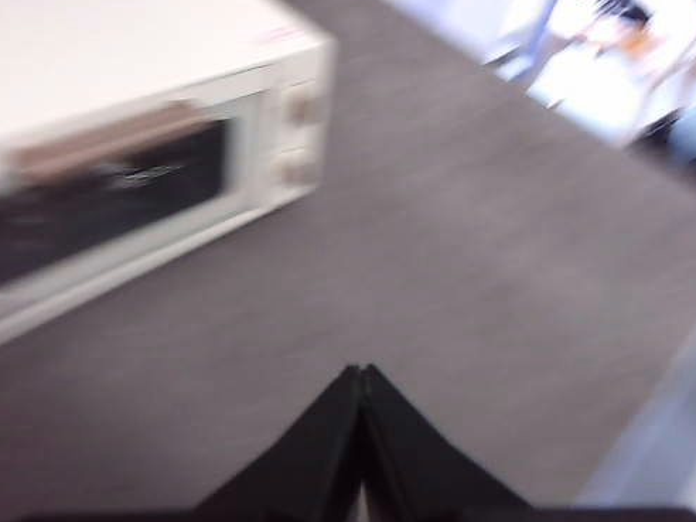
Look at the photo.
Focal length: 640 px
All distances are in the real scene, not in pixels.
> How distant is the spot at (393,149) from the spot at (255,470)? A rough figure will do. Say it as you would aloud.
seventy-four centimetres
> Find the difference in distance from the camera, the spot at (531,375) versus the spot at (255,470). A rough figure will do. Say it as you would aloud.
fifty-two centimetres
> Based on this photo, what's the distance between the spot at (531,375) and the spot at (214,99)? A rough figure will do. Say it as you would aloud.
thirty-eight centimetres
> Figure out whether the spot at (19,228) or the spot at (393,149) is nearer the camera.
the spot at (19,228)
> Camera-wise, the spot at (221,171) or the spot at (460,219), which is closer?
the spot at (221,171)
